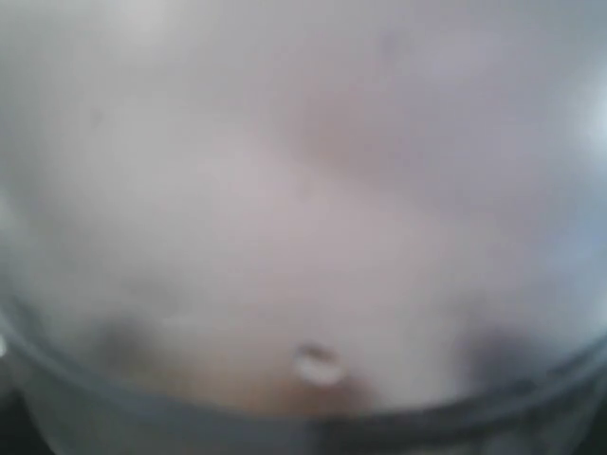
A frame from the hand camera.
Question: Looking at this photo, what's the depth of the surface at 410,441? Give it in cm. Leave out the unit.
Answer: 6.0

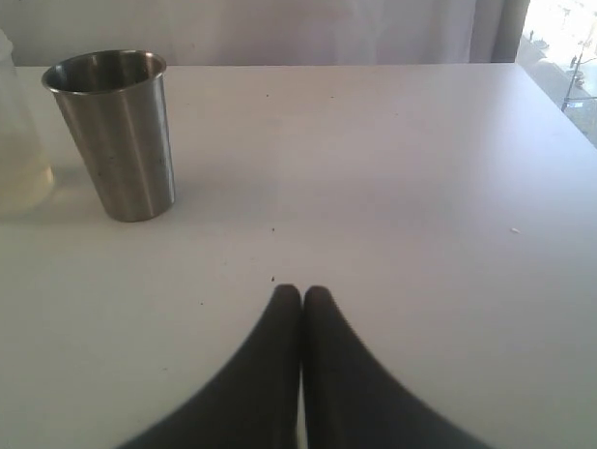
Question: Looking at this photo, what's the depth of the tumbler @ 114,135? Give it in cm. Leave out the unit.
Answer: 34.7

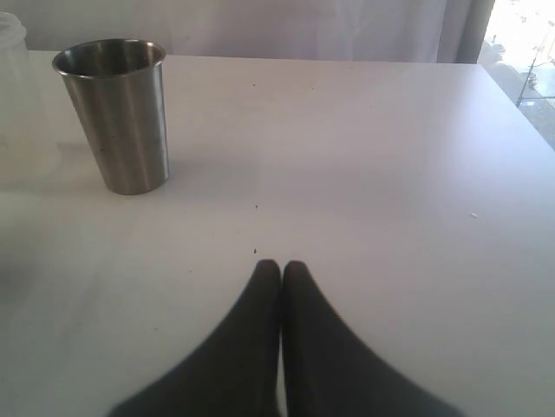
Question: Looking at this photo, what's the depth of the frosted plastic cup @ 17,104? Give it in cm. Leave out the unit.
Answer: 40.1

